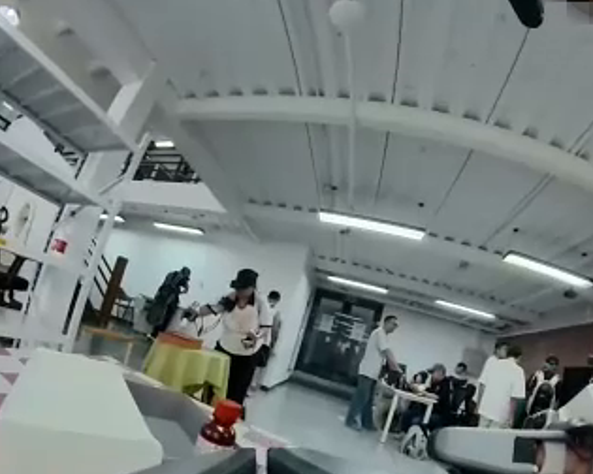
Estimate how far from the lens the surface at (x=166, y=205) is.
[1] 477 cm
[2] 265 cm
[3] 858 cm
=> [1]
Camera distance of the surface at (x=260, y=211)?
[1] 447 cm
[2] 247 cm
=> [1]
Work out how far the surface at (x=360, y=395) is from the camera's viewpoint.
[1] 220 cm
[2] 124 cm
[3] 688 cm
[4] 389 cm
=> [4]
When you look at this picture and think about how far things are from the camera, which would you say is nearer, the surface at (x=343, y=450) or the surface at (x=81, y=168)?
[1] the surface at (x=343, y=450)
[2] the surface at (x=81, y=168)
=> [2]
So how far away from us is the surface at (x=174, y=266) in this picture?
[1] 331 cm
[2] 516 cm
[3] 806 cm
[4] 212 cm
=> [2]
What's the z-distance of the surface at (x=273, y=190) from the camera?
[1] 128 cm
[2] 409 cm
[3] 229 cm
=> [2]
